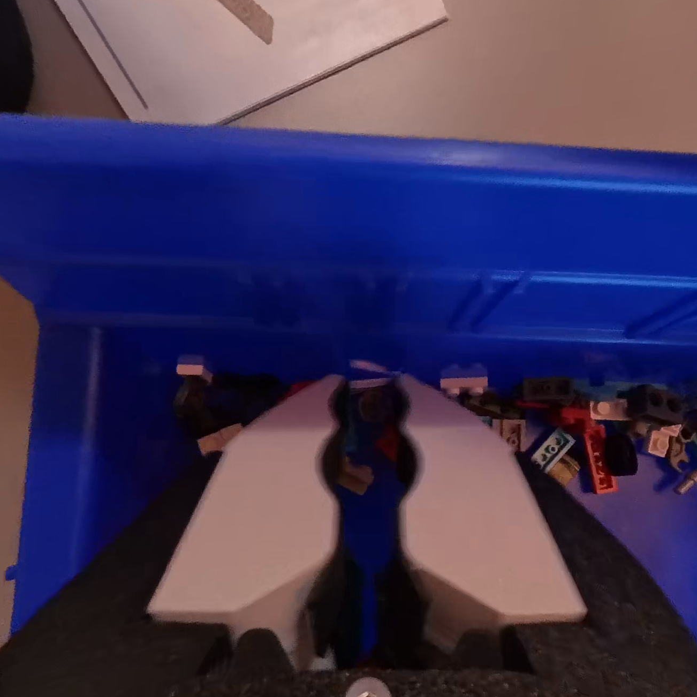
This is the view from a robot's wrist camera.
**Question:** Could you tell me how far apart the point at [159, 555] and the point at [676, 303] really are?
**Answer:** 4.5in

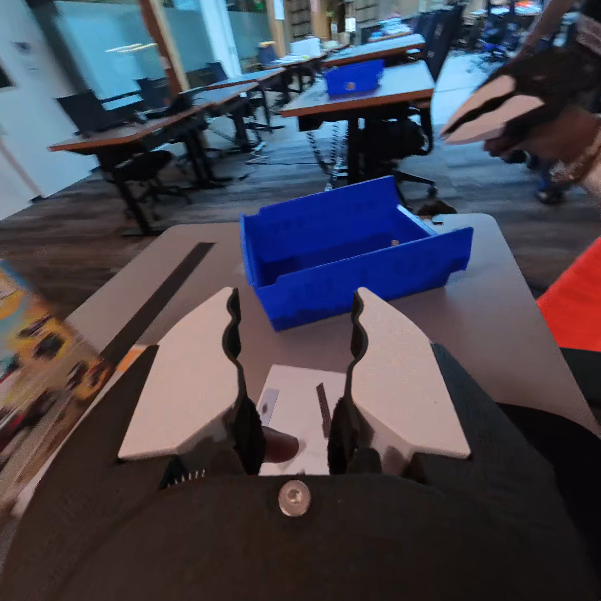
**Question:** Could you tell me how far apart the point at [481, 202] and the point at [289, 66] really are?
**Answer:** 173.6in

